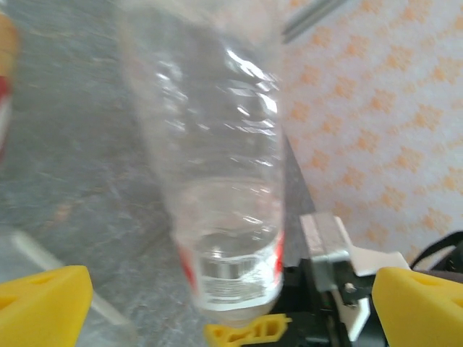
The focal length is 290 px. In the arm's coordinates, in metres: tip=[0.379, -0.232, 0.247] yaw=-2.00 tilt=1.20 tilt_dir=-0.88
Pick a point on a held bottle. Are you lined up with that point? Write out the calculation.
Held bottle: pixel (224, 181)
Where the gripper would land if lowered straight down: (20, 318)
Error right in the image ≈ 0.017 m
Error up in the image ≈ 0.052 m
Image right, in the arm's axes = (cos(yaw), sin(yaw)) = (cos(-2.00), sin(-2.00)) = (-0.416, -0.909)
Image up, in the arm's axes = (-sin(yaw), cos(yaw)) = (0.909, -0.416)
Move = error right · image right + error up · image up = 0.017 · (-0.416, -0.909) + 0.052 · (0.909, -0.416) = (0.040, -0.037) m
Target = tip + move = (0.379, -0.232) + (0.040, -0.037) = (0.419, -0.269) m
Distance to move = √(0.040² + (-0.037)²) = 0.054 m
Lined up (within 0.02 m)? 0.054 ≥ 0.02, so no
